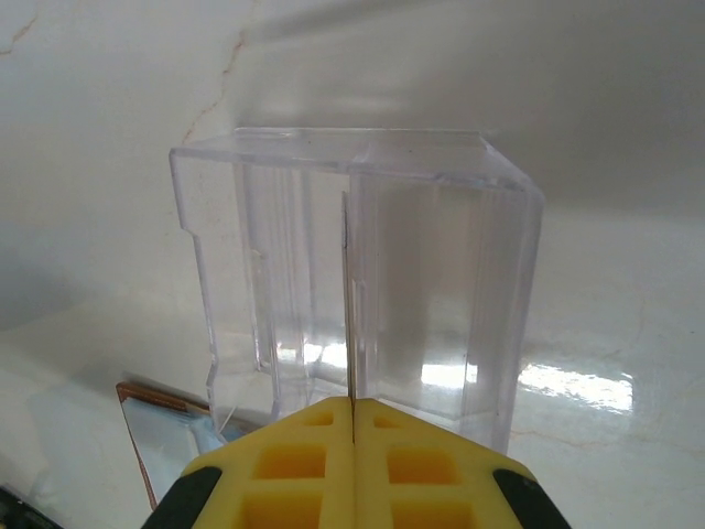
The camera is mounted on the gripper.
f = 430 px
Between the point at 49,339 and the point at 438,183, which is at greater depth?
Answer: The point at 49,339.
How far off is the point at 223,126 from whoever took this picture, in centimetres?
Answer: 16.8 centimetres.
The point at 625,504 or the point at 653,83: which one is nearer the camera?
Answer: The point at 653,83.
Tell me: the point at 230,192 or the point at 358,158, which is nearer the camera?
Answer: The point at 358,158.
